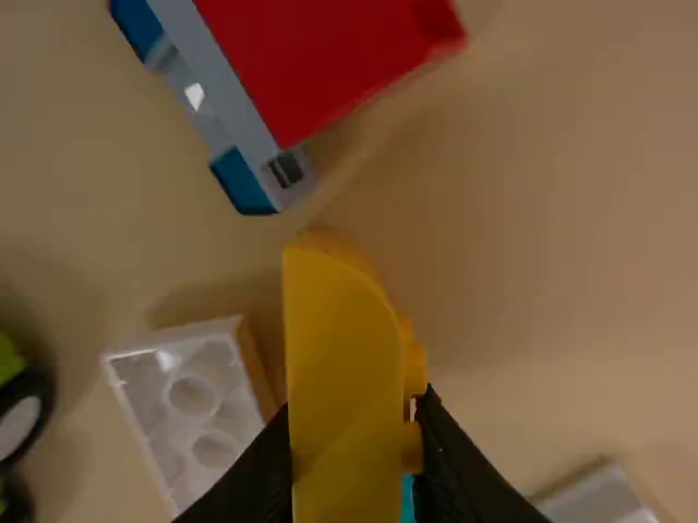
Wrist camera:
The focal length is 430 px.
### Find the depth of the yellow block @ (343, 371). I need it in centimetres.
6.8

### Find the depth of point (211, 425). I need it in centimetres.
10.1

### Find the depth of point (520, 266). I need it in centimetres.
9.9

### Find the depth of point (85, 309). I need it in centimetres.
10.8

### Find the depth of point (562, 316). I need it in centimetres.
10.2

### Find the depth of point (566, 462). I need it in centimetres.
11.6

